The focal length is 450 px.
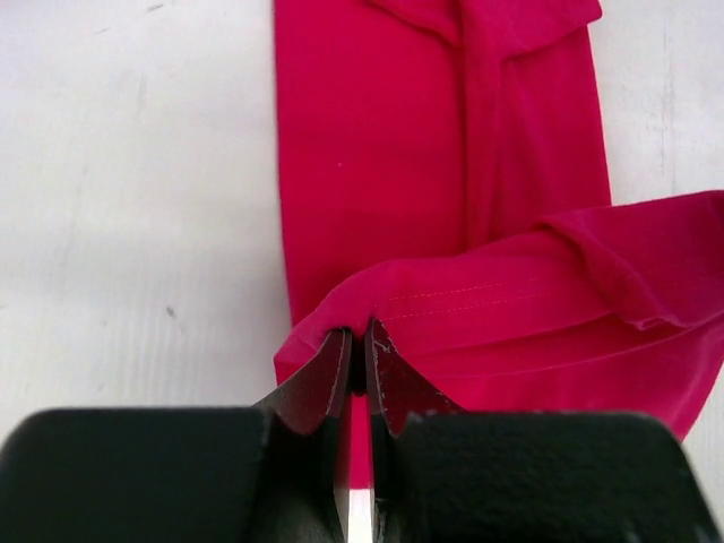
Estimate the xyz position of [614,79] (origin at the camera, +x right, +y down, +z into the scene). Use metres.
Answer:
(0.166, -0.132, 0.291)

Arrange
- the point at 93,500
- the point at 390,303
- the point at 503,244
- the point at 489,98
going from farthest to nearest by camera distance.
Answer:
the point at 489,98, the point at 503,244, the point at 390,303, the point at 93,500

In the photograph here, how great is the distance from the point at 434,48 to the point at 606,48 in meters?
0.12

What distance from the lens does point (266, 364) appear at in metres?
0.23

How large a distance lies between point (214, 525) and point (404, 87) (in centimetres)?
26.8

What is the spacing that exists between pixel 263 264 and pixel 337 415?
17.7 cm

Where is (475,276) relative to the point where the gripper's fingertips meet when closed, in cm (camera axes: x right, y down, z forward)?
(4.1, -1.8, 1.0)

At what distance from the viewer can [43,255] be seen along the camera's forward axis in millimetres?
227

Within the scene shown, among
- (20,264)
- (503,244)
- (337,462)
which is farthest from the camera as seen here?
(20,264)

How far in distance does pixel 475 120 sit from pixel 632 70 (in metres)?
0.13

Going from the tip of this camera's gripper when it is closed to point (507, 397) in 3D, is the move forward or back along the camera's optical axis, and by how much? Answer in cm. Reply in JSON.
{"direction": "forward", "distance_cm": 4.0}

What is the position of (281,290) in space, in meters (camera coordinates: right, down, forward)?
(-0.046, 0.006, 0.241)

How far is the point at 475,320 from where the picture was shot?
0.519 feet

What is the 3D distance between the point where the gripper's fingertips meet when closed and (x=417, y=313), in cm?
2.1

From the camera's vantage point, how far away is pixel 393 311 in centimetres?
15.0

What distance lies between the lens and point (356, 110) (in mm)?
256

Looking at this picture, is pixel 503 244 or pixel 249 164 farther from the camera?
pixel 249 164

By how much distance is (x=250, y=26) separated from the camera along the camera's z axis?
0.26 m

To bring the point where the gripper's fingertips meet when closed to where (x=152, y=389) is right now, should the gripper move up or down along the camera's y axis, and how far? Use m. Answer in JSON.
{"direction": "down", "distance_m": 0.040}

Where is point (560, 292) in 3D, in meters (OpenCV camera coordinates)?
(0.073, 0.005, 0.165)

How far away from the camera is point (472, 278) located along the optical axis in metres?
0.16

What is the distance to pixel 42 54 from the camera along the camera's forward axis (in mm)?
241

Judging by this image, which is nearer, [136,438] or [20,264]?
[136,438]

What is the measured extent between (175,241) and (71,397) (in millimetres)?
94

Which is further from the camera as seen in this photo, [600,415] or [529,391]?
[529,391]

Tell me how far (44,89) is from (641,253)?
0.30m

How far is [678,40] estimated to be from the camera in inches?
11.91
